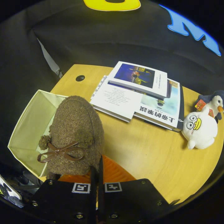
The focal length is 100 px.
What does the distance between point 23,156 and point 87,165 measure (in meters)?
0.326

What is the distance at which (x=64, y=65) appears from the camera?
74.0cm

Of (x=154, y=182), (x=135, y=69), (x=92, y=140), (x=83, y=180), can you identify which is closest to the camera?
(x=83, y=180)

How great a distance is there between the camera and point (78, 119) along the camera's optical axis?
0.390 ft

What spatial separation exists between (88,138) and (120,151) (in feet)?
0.910

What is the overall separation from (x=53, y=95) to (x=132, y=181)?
329mm

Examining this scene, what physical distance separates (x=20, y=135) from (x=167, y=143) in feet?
1.862

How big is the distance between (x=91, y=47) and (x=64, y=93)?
1.218 feet

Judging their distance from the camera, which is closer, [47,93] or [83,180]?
[83,180]

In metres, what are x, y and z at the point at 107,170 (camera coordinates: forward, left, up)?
(0.094, 0.003, -0.072)

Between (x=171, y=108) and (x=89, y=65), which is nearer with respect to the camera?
(x=171, y=108)

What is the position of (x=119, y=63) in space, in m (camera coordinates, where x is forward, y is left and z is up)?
(0.439, -0.045, 0.265)

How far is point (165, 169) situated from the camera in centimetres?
29.0

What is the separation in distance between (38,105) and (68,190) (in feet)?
1.258

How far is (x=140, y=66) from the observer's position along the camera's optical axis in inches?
16.37

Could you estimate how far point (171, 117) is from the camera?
0.317 m

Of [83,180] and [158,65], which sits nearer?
[83,180]

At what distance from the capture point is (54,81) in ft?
2.751

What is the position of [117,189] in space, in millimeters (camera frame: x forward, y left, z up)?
(54, -7, -66)

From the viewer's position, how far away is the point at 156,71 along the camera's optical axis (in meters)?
0.395

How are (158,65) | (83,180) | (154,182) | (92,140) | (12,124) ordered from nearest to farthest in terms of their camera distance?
(83,180), (92,140), (154,182), (158,65), (12,124)

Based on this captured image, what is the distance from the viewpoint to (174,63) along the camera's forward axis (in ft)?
1.329

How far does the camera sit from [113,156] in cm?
33.7
